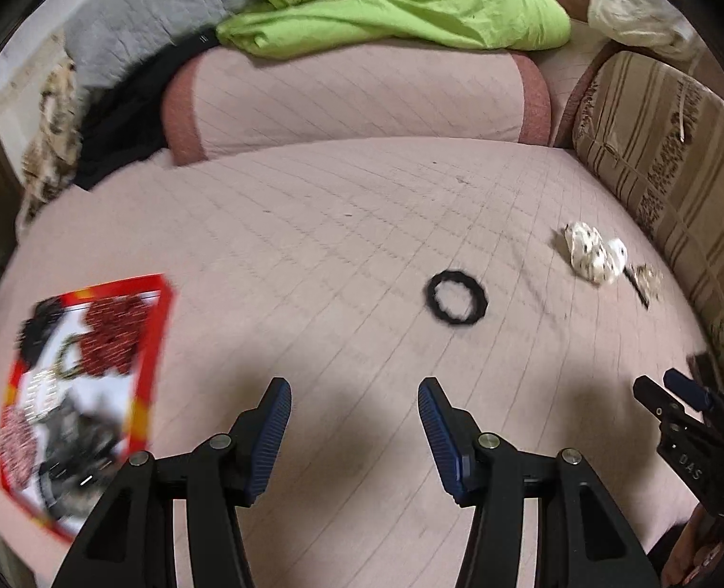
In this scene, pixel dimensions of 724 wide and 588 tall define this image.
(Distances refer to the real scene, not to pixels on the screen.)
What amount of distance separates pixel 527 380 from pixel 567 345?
0.06 metres

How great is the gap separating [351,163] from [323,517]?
406 millimetres

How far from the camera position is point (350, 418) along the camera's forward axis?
190 mm

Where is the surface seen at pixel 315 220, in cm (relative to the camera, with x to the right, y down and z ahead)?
(-5.1, -8.1, 31.0)

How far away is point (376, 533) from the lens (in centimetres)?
13.9

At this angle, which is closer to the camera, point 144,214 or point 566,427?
point 566,427

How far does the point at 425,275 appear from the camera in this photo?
26.5cm

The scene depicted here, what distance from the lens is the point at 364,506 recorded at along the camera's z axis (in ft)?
0.49

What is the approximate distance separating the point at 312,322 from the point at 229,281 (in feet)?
0.32

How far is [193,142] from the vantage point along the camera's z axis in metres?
0.43

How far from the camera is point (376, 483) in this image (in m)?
0.16

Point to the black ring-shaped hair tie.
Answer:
[457, 302]

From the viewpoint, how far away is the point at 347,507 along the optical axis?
0.15m

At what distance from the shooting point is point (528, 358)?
0.696 ft

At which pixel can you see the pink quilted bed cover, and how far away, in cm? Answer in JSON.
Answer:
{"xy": [338, 238], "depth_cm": 29.3}

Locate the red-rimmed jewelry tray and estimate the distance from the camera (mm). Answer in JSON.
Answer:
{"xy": [154, 352], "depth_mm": 199}

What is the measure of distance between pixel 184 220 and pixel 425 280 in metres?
0.31

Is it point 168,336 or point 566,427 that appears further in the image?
point 168,336

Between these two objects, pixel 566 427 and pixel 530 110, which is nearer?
pixel 566 427

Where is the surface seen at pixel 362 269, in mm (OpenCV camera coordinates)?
(0, -23, 269)
